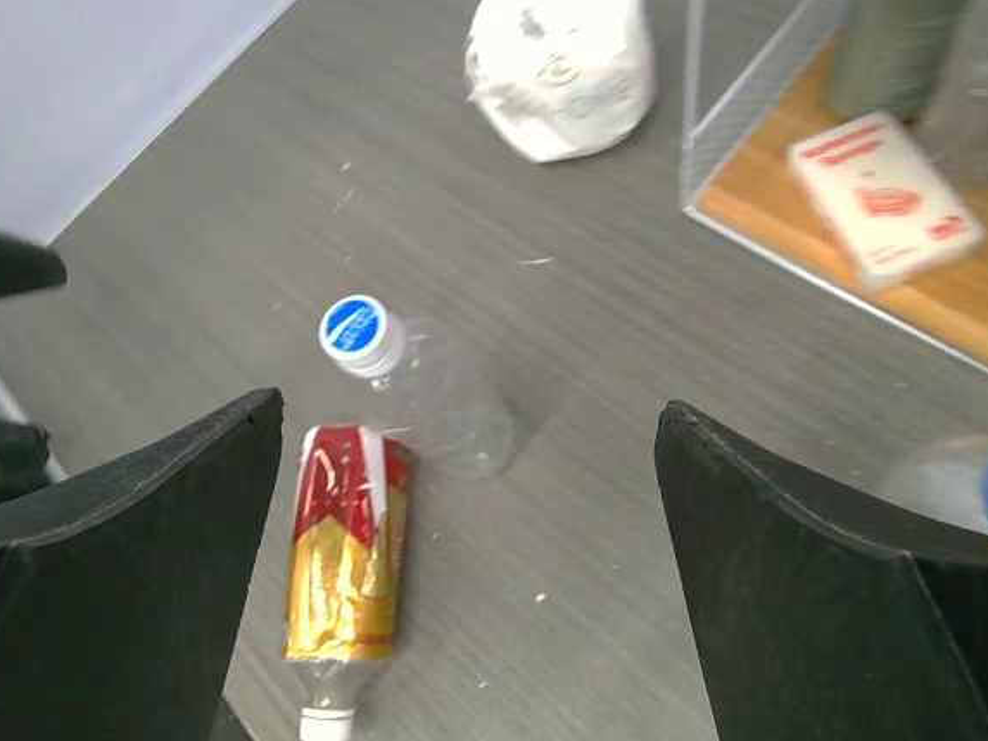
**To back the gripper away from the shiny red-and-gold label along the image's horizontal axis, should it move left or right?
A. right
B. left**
A.

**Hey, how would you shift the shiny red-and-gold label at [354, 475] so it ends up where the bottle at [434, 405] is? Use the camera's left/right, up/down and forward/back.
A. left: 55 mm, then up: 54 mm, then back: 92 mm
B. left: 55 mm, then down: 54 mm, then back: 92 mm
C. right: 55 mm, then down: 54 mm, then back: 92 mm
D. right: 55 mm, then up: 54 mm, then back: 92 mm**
D.

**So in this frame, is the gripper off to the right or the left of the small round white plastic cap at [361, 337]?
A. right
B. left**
A.

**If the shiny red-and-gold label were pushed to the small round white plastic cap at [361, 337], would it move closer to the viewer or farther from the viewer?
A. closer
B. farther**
A.

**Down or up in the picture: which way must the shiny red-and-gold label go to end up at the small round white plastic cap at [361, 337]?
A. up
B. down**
A.

